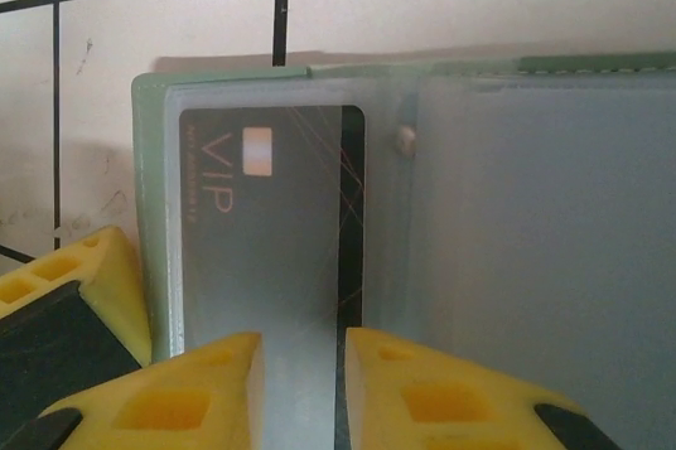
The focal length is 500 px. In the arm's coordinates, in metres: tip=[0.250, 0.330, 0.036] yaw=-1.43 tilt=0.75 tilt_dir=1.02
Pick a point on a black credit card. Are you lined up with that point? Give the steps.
Black credit card: at (255, 231)
Spot straight below the gripper: (353, 329)
Gap right in the picture ≈ -0.024 m
Gap up in the picture ≈ 0.021 m
Picture right, in the arm's axes = (cos(yaw), sin(yaw)) = (cos(-1.43), sin(-1.43)) = (0.140, -0.990)
Picture up, in the arm's axes = (-sin(yaw), cos(yaw)) = (0.990, 0.140)
Move = gap right × picture right + gap up × picture up = -0.024 × (0.140, -0.990) + 0.021 × (0.990, 0.140) = (0.017, 0.027) m
Goal = tip + move = (0.250, 0.330) + (0.017, 0.027) = (0.267, 0.357) m
Length of the move = √(0.017² + 0.027²) = 0.032 m
Lined up (within 0.02 m)? 0.032 ≥ 0.02, so no
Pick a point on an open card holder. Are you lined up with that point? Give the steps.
Open card holder: at (150, 197)
Spot straight below the gripper: (353, 329)
Gap right in the picture ≈ -0.067 m
Gap up in the picture ≈ 0.028 m
Picture right, in the arm's axes = (cos(yaw), sin(yaw)) = (cos(-1.43), sin(-1.43)) = (0.140, -0.990)
Picture up, in the arm's axes = (-sin(yaw), cos(yaw)) = (0.990, 0.140)
Move = gap right × picture right + gap up × picture up = -0.067 × (0.140, -0.990) + 0.028 × (0.990, 0.140) = (0.018, 0.070) m
Goal = tip + move = (0.250, 0.330) + (0.018, 0.070) = (0.268, 0.400) m
Length of the move = √(0.018² + 0.070²) = 0.072 m
Lined up (within 0.02 m)? 0.072 ≥ 0.02, so no
